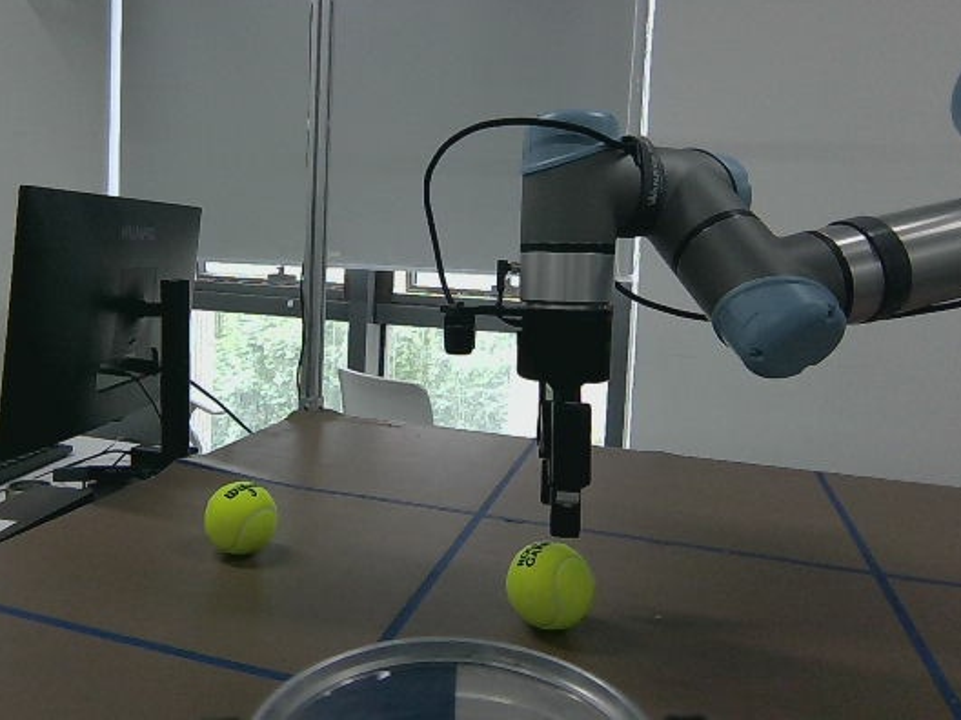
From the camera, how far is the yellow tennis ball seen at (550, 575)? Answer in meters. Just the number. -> 0.651
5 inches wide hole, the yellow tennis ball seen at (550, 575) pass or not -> yes
